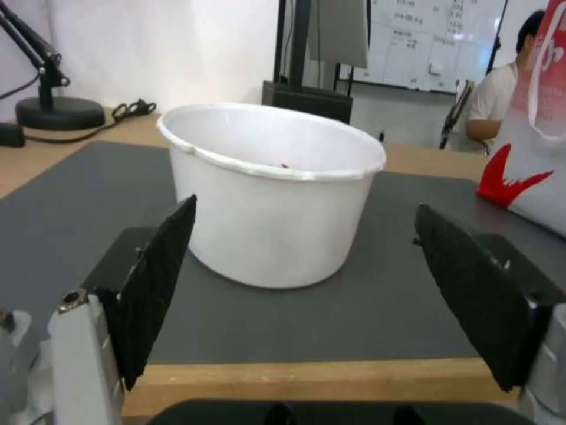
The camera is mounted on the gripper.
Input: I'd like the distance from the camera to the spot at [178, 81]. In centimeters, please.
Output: 72.9 cm.
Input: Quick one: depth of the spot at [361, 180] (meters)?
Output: 0.234 m.
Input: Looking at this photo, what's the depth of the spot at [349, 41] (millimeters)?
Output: 1744 mm.
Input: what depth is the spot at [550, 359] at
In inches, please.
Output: 2.7 in.
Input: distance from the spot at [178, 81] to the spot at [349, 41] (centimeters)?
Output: 133.0 cm.
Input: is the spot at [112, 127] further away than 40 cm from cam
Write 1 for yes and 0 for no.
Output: 1
